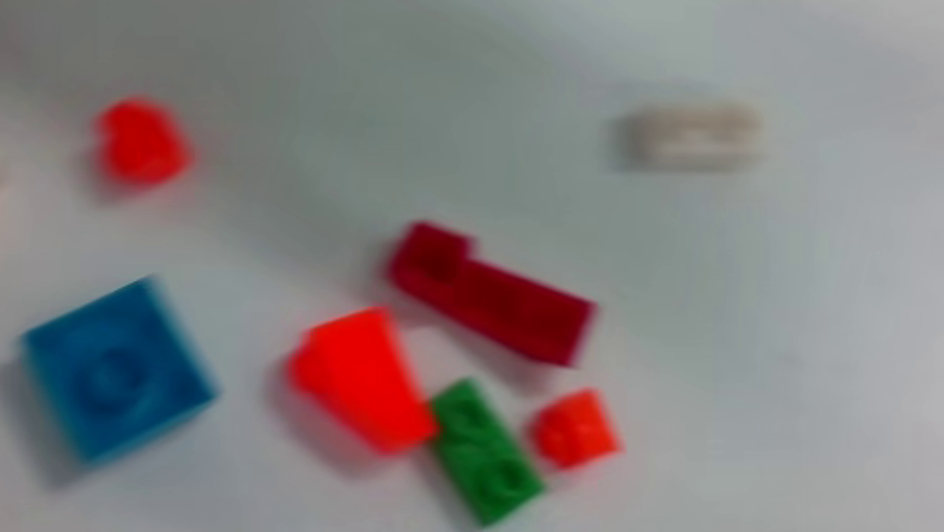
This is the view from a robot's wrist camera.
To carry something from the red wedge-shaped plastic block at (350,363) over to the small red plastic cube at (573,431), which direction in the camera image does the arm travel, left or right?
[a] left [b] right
[b]
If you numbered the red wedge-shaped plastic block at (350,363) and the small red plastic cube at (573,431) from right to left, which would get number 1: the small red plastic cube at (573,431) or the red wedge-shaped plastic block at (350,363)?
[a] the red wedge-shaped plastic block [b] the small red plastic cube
[b]
